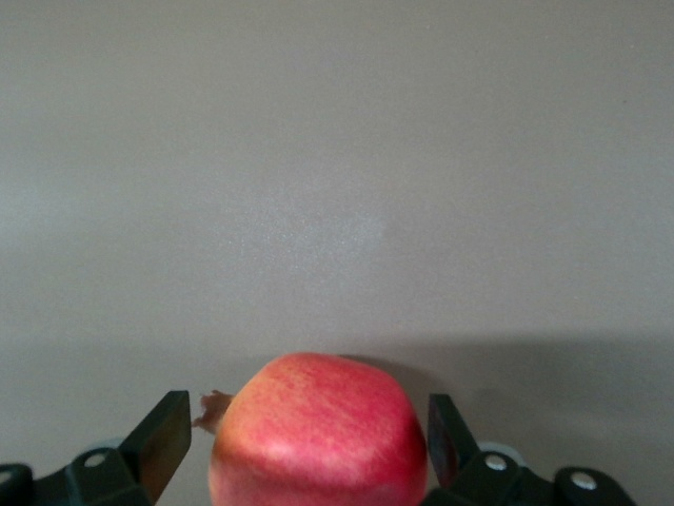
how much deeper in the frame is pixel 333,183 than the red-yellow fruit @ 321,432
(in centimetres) 7.3 cm
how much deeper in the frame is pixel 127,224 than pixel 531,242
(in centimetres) 4.3 cm
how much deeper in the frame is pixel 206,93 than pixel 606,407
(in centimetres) 5.6 cm
